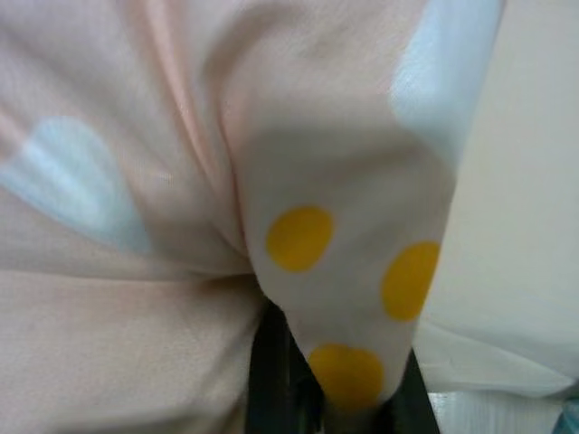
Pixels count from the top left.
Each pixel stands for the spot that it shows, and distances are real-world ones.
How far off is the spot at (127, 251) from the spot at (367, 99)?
5.4 cm
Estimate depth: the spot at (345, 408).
6.2 cm
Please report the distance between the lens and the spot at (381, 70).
6.1 cm
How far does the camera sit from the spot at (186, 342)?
8.4 cm
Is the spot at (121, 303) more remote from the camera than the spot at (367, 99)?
Yep
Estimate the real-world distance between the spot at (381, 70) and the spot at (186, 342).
7.1 cm
